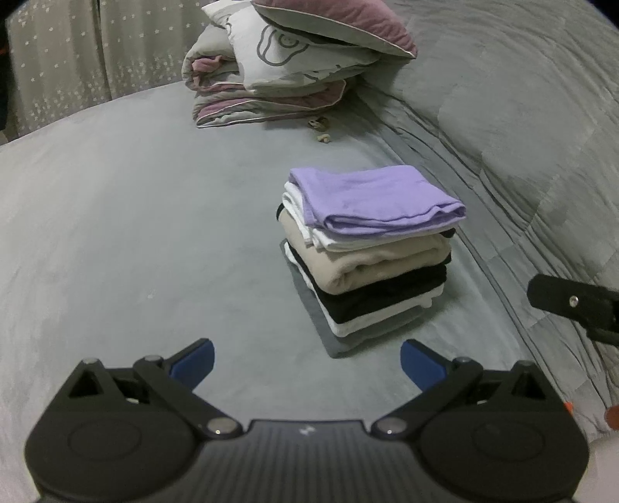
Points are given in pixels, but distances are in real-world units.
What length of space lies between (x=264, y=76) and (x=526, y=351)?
764 mm

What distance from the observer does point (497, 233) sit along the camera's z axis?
41.1 cm

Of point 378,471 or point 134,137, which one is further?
point 134,137

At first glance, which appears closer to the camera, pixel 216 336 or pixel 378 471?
pixel 378 471

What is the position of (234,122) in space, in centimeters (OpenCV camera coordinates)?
(-20.2, -41.5, 71.2)

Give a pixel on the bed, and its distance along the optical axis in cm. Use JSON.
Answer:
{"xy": [115, 231], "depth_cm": 44.1}

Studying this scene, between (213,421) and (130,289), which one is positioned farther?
(130,289)

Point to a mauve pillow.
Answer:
(351, 21)

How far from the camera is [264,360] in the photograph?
13.28 inches

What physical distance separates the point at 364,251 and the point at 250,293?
0.183 m

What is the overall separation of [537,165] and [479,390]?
16.33 inches

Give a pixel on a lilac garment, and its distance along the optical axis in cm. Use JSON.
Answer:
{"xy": [371, 197], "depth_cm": 29.1}

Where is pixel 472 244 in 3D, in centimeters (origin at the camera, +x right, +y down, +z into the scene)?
(28.3, -4.8, 44.2)

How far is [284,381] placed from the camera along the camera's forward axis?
0.323 m

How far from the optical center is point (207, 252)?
16.93 inches

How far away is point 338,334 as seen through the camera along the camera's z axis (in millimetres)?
316

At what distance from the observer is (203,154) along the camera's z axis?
0.609 m

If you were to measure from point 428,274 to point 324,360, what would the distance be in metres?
0.164

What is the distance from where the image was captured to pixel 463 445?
48 mm

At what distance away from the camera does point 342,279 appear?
28.4cm
